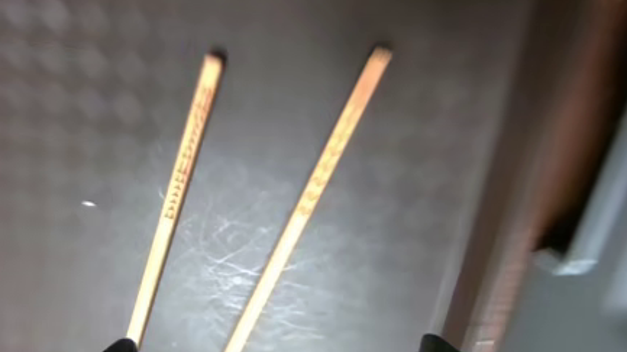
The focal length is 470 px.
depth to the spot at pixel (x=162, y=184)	211 millimeters
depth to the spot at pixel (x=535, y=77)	190 millimeters
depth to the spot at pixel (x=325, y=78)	196 millimeters
